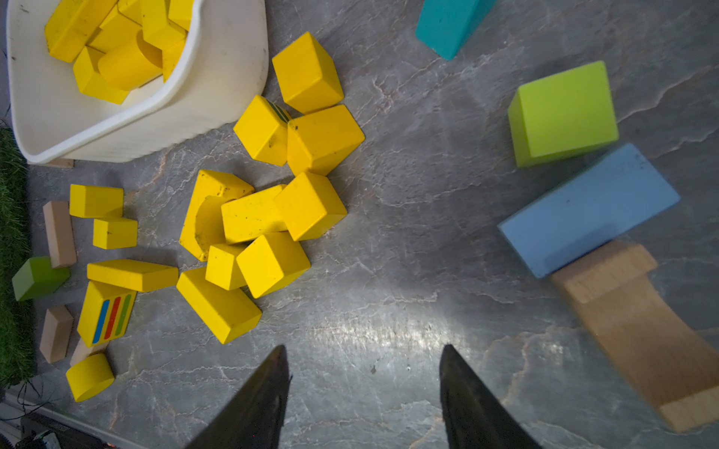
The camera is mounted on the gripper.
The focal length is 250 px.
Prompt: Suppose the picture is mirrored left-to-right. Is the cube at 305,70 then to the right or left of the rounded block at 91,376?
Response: left

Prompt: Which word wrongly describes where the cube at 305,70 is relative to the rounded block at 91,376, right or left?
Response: left

